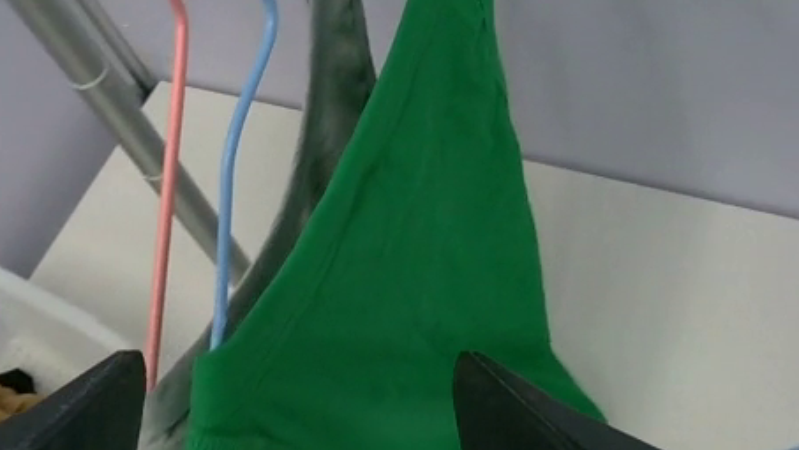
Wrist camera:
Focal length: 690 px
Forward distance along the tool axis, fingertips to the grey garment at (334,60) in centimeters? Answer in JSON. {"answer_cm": 19.6}
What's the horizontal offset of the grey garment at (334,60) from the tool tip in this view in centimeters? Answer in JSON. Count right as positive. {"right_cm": 1.6}
